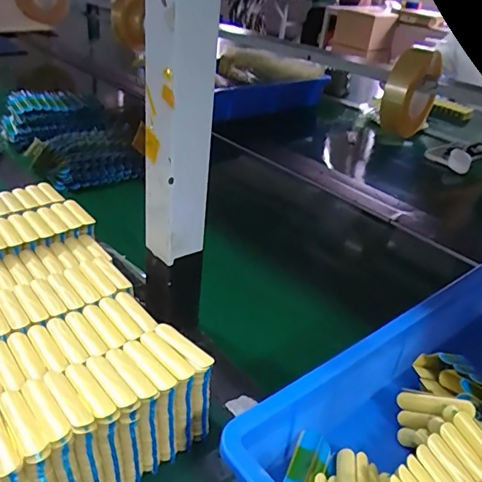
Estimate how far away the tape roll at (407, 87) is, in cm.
87.6
